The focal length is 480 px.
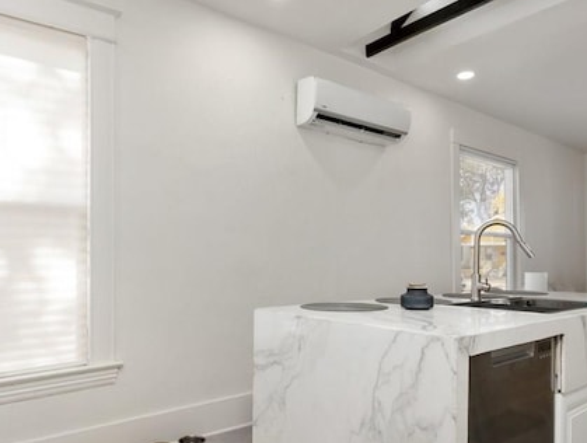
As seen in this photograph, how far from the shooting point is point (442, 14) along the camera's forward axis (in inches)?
122

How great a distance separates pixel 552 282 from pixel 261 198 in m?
4.33

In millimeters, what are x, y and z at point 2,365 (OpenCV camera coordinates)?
(-1305, 645, 2087)

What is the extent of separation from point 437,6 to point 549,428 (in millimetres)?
2608

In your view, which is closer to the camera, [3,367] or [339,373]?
[339,373]

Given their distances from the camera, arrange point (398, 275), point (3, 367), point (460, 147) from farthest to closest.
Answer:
point (460, 147) > point (398, 275) > point (3, 367)

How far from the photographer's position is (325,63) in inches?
138

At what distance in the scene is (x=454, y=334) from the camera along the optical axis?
1.25m

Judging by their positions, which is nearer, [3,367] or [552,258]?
[3,367]

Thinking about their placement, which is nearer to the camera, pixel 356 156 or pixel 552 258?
pixel 356 156

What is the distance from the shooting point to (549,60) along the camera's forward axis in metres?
3.55

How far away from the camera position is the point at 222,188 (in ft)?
9.38

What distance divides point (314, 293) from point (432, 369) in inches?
80.2

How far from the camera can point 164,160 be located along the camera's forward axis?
2633 mm

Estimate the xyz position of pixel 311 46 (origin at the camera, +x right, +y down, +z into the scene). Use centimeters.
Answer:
(13, -121, 340)

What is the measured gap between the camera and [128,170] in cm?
249

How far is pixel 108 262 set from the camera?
238 cm

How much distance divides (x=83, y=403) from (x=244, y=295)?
106 centimetres

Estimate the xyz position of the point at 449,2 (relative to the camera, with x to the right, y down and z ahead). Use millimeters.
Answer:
(977, -1372, 3077)

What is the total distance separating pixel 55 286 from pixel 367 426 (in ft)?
5.35

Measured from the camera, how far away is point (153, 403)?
2.51m

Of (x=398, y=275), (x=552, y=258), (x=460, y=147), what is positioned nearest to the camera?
(x=398, y=275)

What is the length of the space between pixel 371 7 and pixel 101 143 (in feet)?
5.67
